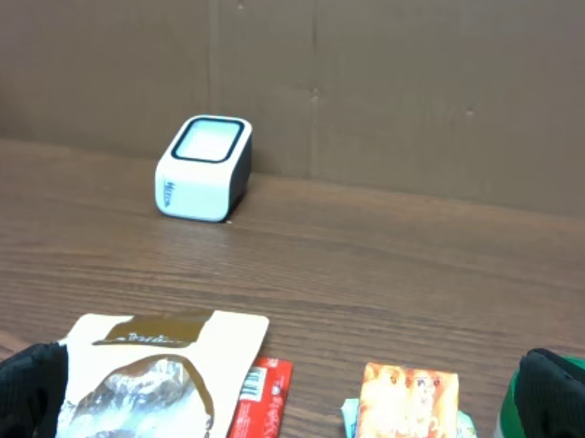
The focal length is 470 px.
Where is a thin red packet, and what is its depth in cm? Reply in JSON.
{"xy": [270, 387], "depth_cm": 30.9}
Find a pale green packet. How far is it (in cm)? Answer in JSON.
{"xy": [466, 437], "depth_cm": 23.5}
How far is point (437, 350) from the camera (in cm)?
36.0
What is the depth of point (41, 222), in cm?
52.5
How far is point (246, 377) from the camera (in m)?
0.310
